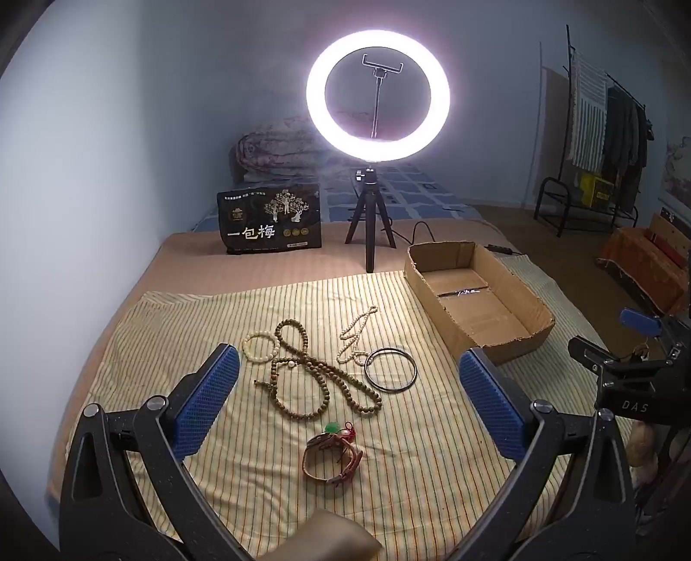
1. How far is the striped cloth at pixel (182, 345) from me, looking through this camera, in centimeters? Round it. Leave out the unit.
35
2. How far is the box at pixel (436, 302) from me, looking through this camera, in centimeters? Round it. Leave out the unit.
37
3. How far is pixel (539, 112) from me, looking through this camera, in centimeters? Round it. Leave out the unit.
144
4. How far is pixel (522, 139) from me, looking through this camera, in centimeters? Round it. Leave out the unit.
159
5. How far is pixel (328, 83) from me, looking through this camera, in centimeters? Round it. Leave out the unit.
40
